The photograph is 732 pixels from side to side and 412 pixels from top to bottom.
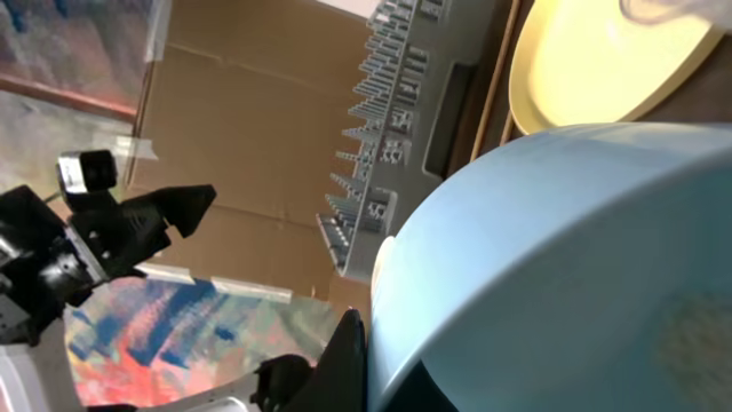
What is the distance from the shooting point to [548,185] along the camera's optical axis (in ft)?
0.221

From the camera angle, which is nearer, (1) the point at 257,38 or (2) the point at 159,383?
(1) the point at 257,38

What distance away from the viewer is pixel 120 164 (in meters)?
0.955

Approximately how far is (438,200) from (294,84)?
0.988 m

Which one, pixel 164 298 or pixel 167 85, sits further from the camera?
pixel 164 298

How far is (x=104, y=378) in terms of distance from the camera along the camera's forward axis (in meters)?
1.078

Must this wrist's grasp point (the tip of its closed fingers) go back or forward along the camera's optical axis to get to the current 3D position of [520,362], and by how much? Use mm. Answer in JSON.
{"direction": "forward", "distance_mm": 35}

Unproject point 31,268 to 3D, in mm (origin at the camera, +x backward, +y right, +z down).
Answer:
(-388, -349, 67)

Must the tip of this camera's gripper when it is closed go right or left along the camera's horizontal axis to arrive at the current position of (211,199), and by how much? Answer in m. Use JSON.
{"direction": "left", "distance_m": 0.176}

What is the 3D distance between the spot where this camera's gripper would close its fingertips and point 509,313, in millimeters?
56

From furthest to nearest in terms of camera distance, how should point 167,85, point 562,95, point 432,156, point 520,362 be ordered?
point 167,85
point 432,156
point 562,95
point 520,362

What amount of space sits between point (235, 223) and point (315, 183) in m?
0.246

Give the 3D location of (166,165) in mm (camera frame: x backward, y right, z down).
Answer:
(-966, -513, -102)

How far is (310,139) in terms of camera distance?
103.6 centimetres

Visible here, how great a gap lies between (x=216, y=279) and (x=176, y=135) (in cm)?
40.4

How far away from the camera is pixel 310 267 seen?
3.570 ft

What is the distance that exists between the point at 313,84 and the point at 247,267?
54.4cm

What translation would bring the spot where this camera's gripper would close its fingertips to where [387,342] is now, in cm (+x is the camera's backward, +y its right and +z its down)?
(2.7, 0.5, -1.0)

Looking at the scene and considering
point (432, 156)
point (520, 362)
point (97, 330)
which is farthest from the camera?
point (97, 330)

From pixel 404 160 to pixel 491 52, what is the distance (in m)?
0.161

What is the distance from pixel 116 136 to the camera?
3.222ft

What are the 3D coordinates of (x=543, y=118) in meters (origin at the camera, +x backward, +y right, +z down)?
(-0.299, 0.147, -0.070)

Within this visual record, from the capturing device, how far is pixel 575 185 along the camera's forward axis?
62mm

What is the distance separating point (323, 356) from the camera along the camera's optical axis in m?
0.069

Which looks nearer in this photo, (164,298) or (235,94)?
(235,94)

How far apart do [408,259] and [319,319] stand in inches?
44.98

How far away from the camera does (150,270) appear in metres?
1.004
